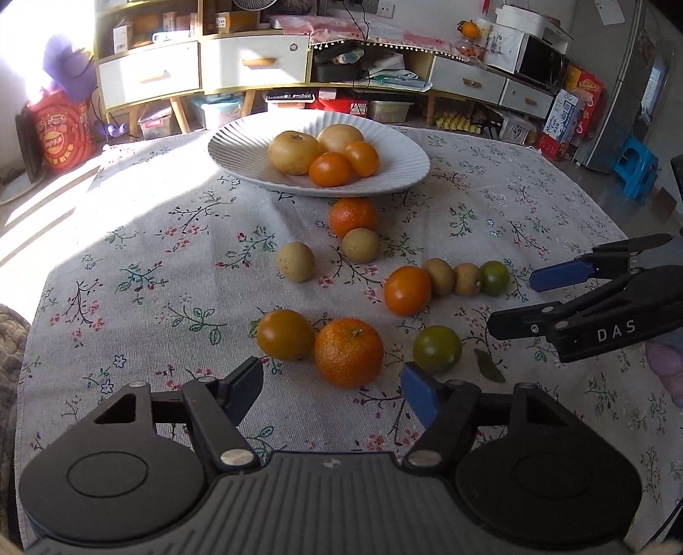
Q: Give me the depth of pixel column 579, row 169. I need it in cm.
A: Roughly 150.6 cm
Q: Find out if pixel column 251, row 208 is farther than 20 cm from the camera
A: Yes
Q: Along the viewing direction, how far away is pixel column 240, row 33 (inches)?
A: Roughly 29.6 in
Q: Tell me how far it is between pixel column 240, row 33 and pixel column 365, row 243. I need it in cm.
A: Roughly 102.3 cm
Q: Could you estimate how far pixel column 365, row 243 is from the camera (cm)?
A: Roughly 21.8 cm
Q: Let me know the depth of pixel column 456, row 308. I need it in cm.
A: Roughly 21.3 cm
